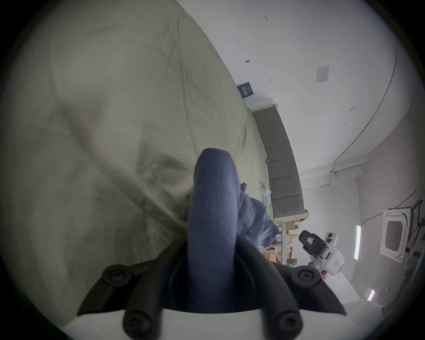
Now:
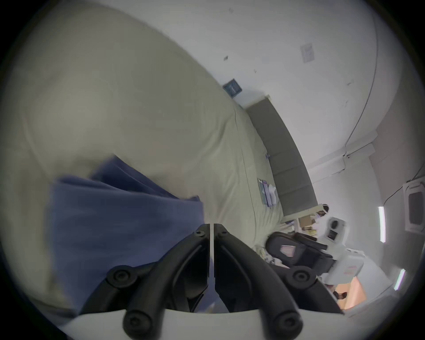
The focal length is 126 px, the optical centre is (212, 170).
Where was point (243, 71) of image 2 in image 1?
[259, 75]
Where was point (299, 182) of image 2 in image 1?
[292, 190]
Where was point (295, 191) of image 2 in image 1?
[287, 198]
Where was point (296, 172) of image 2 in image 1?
[291, 180]
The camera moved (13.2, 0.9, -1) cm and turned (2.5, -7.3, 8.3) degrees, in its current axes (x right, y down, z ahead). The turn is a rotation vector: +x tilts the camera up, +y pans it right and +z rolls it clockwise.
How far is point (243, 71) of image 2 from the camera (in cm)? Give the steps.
Same point in image 1: (259, 75)
Lens distortion: too large to triangulate
Depth by eye ≈ 86.9 cm
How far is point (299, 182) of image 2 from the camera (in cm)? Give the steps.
Same point in image 1: (292, 190)
Lens distortion: too large to triangulate
Depth by eye ≈ 84.0 cm
